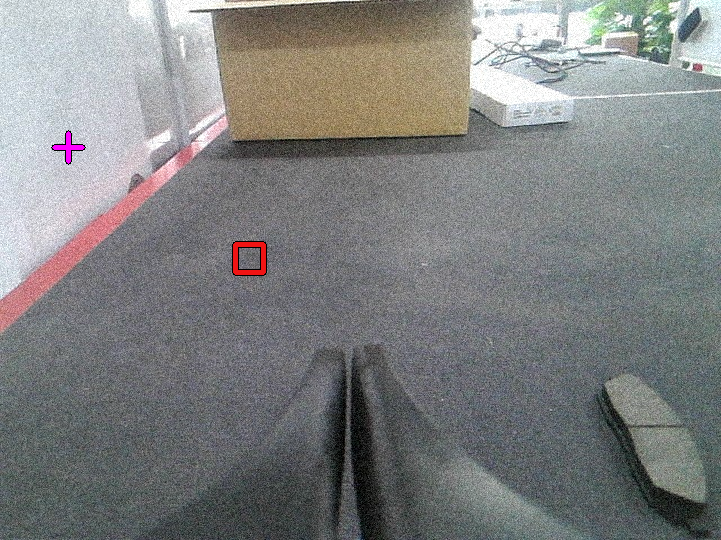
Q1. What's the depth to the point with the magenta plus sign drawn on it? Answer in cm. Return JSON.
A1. {"estimate_cm": 74.5}

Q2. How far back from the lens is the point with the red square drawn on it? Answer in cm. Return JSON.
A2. {"estimate_cm": 59.4}

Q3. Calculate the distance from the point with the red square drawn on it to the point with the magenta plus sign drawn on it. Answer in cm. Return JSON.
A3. {"estimate_cm": 33.9}

